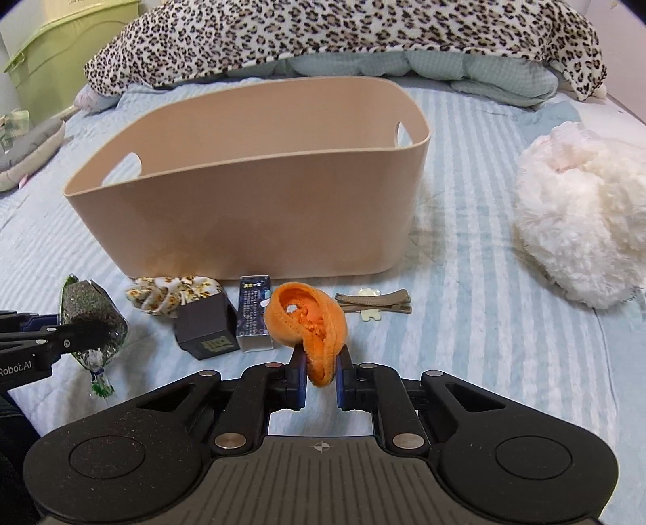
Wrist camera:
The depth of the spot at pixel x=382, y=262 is 22.7 cm.
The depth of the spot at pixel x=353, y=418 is 18.0 cm.
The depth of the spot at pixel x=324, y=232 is 19.7 cm.
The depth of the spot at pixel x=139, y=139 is 28.0 cm.
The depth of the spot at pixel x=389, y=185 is 16.8 cm.
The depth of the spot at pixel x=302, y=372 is 10.1 cm.
